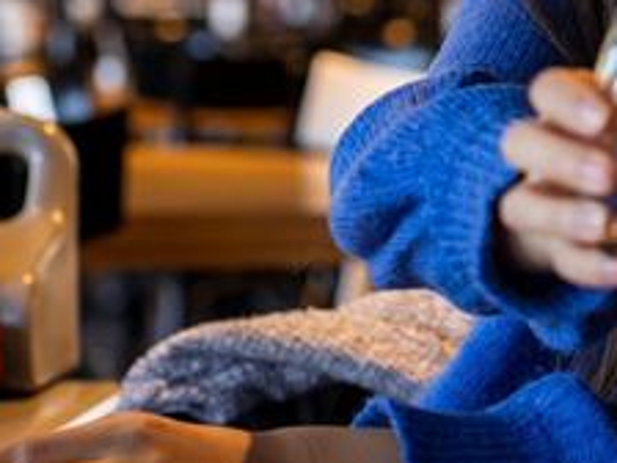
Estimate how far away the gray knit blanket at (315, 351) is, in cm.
171.7
